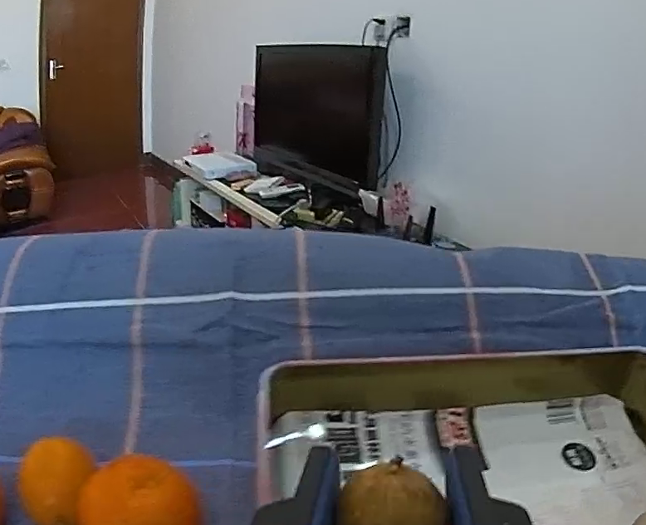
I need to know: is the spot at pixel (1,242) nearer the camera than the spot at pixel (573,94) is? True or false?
True.

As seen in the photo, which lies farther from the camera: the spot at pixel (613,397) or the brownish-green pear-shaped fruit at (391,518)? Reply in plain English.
That would be the spot at pixel (613,397).

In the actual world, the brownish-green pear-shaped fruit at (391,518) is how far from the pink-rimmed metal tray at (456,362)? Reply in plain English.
They're about 13.5cm apart.

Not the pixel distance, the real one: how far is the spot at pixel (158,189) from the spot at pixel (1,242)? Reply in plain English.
About 340.1cm, straight-line.

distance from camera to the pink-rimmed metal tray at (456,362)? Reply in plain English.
Close to 22.1cm.

